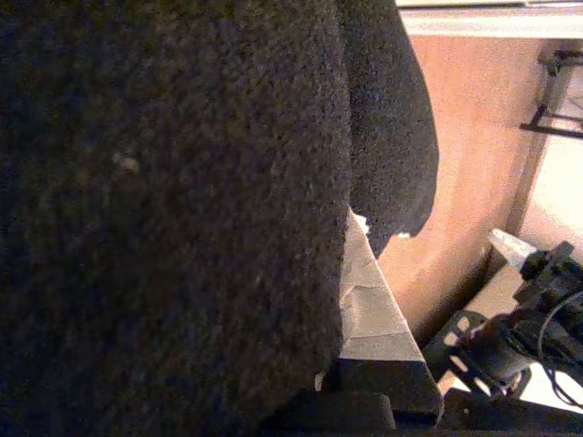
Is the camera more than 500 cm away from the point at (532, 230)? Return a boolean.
false
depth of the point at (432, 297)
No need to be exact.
about 159 cm
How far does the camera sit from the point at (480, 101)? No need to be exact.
about 150 cm
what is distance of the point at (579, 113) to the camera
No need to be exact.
about 193 cm
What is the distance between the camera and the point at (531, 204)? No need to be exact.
about 220 cm
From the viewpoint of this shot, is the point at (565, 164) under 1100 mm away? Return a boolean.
false
